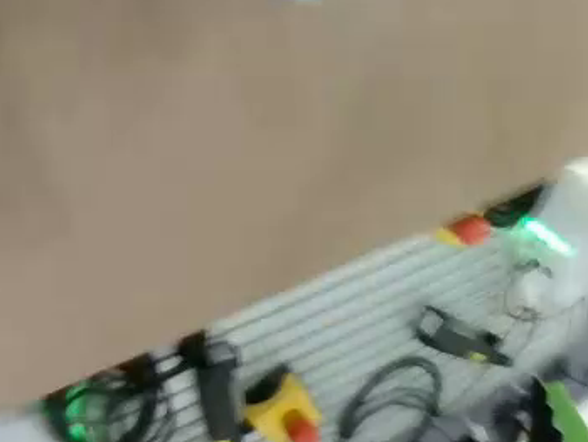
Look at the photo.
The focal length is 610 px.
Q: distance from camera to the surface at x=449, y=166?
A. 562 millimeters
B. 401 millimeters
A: A
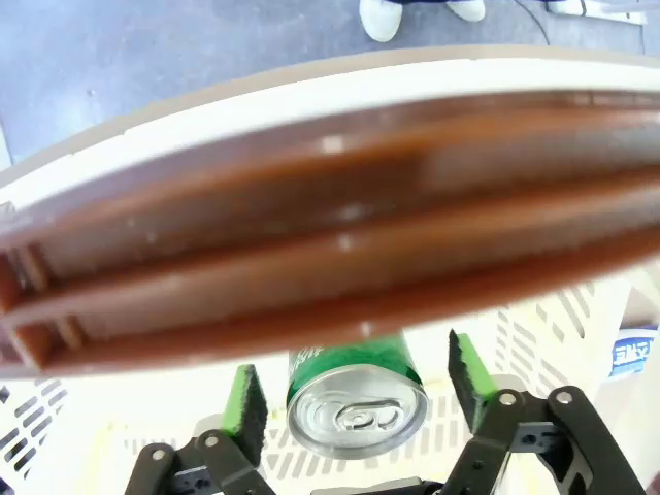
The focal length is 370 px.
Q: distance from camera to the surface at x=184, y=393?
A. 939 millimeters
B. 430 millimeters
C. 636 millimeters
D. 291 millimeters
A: D
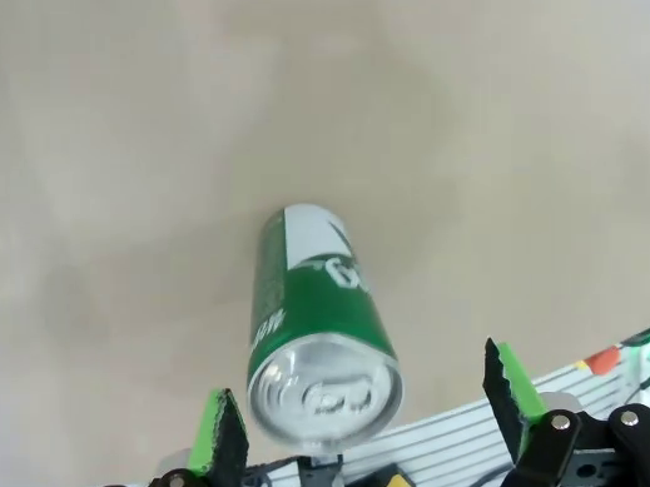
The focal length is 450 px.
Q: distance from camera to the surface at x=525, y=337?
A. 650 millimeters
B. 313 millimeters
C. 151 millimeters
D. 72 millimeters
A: B
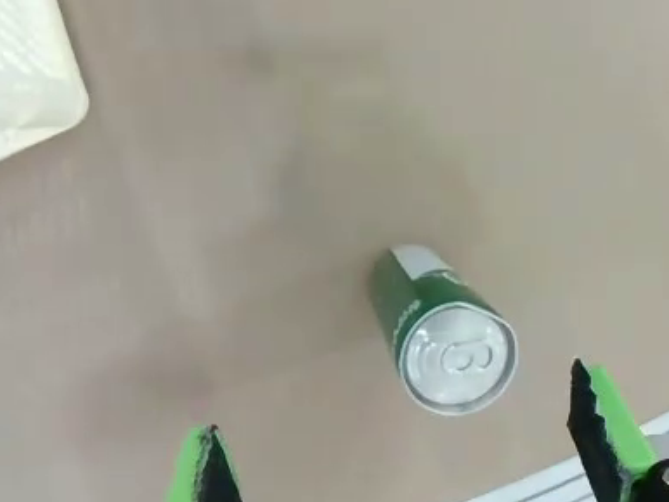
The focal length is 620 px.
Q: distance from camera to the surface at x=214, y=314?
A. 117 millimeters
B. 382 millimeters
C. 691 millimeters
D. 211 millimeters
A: B
